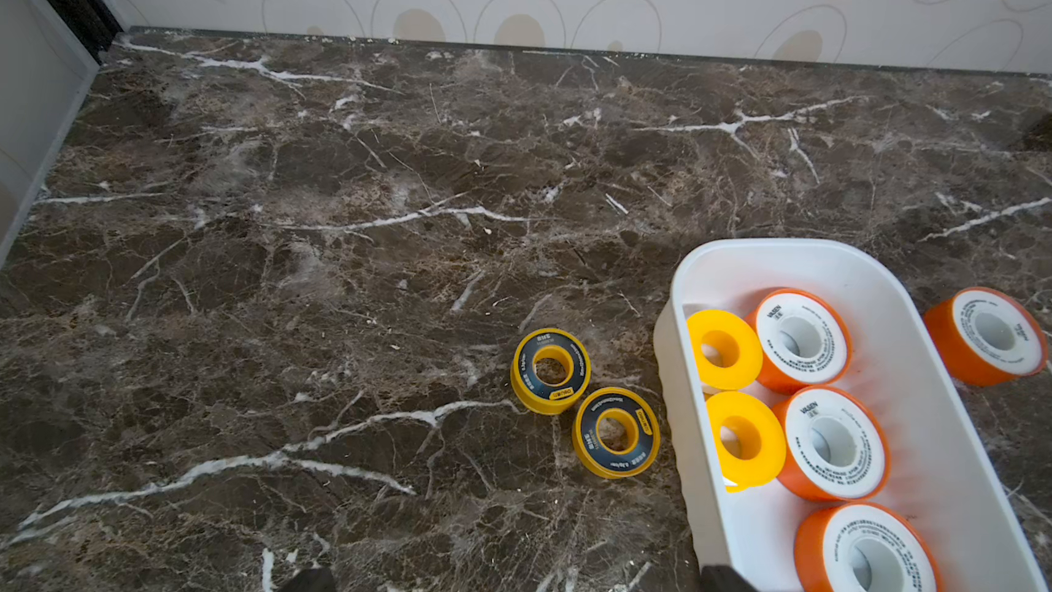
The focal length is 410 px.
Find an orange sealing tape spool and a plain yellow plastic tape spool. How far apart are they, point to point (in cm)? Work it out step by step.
Orange sealing tape spool: at (868, 572), depth ≈ 26.1 cm
Plain yellow plastic tape spool: at (716, 329), depth ≈ 29.6 cm
Difference in the image plane ≈ 16.6 cm
Depth difference = 29.6 − 26.1 = 3.5 cm
Total distance = √(difference in the image plane² + depth difference²) = √(16.6² + 3.5²) = 17.0 cm
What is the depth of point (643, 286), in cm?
33.9
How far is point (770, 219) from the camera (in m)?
0.376
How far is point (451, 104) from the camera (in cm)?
40.0
